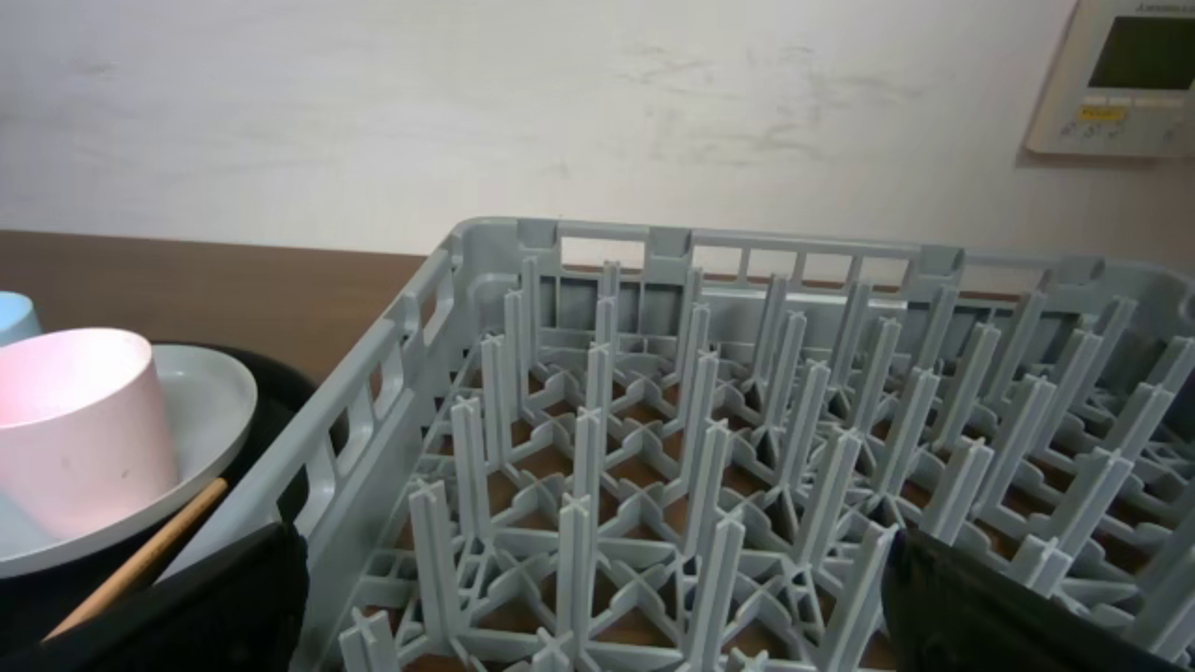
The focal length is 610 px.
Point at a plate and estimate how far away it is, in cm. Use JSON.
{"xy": [210, 385], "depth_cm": 39.8}
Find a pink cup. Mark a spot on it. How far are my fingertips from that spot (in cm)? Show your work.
Where the fingertips would meet: at (591, 556), depth ≈ 9.5 cm
Pink cup: at (88, 467), depth ≈ 27.6 cm
Ahead = object depth - fingertip depth = 27.6 - 9.5 = 18.1 cm
Right of the fingertips ≈ -23.2 cm
Down from the fingertips ≈ 2.7 cm
Total distance = √(ahead² + right² + down²) = √(18.1² + (-23.2)² + 2.7²) = 29.5 cm
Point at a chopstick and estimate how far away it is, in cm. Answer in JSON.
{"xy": [139, 562], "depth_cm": 27.5}
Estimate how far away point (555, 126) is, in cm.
56.8
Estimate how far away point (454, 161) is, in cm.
59.1
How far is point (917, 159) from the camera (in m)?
0.56
